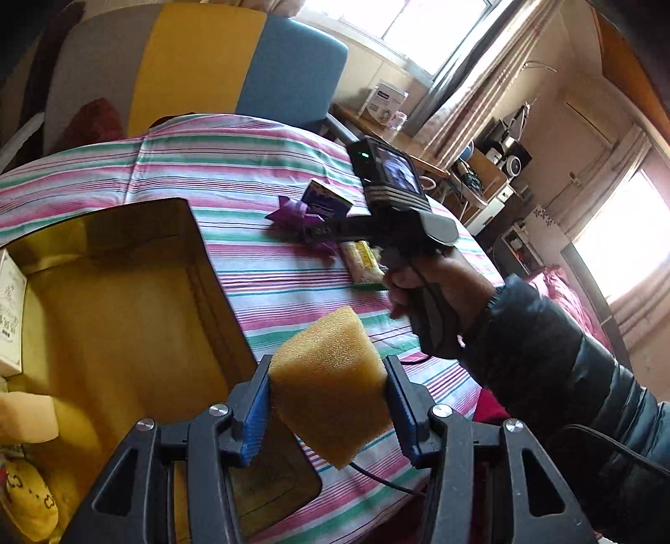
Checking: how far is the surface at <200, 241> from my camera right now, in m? Approximately 0.194 metres.
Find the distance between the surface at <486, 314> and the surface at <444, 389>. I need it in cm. Approximately 15.4 centimetres.
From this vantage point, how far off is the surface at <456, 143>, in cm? Approximately 135.9 centimetres.
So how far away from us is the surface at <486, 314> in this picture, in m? Approximately 0.185 metres.
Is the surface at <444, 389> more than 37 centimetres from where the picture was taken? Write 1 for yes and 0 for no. 0
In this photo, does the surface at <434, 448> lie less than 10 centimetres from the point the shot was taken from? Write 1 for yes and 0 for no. 1
